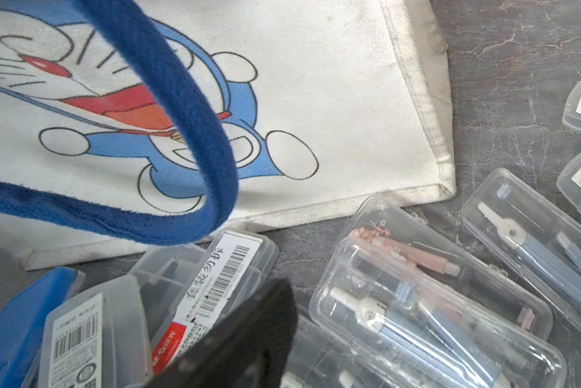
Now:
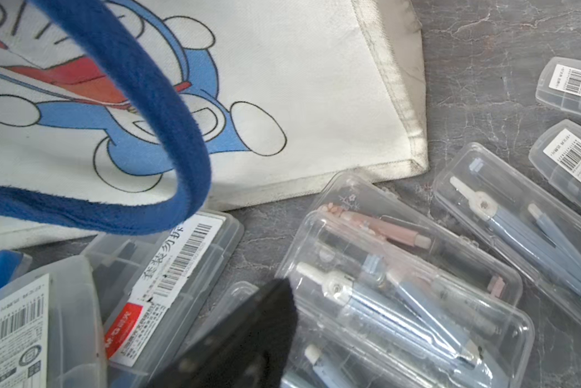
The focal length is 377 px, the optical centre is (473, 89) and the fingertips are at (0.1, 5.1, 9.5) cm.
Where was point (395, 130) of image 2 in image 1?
[424, 156]
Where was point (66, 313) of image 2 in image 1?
[118, 331]
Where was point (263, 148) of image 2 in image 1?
[296, 172]
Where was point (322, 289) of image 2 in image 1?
[355, 315]
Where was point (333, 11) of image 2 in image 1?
[372, 48]
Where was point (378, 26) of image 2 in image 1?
[414, 61]
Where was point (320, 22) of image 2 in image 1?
[359, 57]
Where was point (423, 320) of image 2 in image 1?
[454, 351]
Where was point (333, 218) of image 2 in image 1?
[364, 243]
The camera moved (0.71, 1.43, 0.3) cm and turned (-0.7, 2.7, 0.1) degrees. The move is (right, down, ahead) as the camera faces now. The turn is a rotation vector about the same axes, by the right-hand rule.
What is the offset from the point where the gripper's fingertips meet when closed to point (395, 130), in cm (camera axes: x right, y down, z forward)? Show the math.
In image 1: (424, 156)
Lens distortion: small, but non-square pixels can throw off triangulation
Estimated depth ≈ 26.1 cm
Right of the camera = (x - centre x) · depth / focal length = (395 - 473) · 26.1 / 377 = -5.4 cm
Down from the camera = (y - centre y) · depth / focal length = (130 - 89) · 26.1 / 377 = 2.8 cm
Offset = (right, down, depth) - fingertips = (-5.4, 2.8, 26.1) - (0.1, 5.1, 9.5) = (-5.5, -2.3, 16.6) cm
Would closing now pinch that exact spot? no
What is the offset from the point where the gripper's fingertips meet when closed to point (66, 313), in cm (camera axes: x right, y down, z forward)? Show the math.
In image 1: (118, 331)
Lens distortion: small
Without the rotation = (118, 331) rotated by (0.7, -2.7, -0.1) degrees = (86, 336)
Shift in y = 336 - 313 = 23 px
Pixels from centre = 336 - 89 = 247 px
Depth = (focal length · move down - pixels from centre · move ahead) / shift = (377 · 1.43 - 247 · 0.3) / 23 = (539.11 - 74.1) / 23 = 465.01 / 23 = 20.2 cm
Right of the camera ≈ -21.9 cm
Down from the camera ≈ 11.2 cm
Offset = (right, down, depth) - fingertips = (-21.9, 11.2, 20.2) - (0.1, 5.1, 9.5) = (-22.0, 6.1, 10.7) cm
Would closing now pinch that exact spot? no
